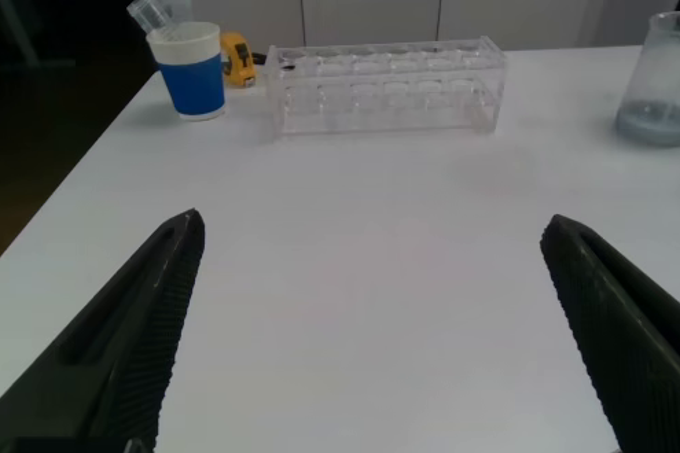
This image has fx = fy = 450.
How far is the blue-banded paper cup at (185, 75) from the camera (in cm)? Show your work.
True span ≈ 10.5 cm
Endpoints: (182, 24), (189, 119)
Span in pixels = √((189 − 182)² + (119 − 24)²) = 95 px
Depth = focal length × true span / span in pixels = 450 × 10.5 / 95 = 49.7 cm
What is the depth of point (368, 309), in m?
0.29
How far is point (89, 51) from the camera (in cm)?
308.2
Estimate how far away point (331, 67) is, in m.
0.44
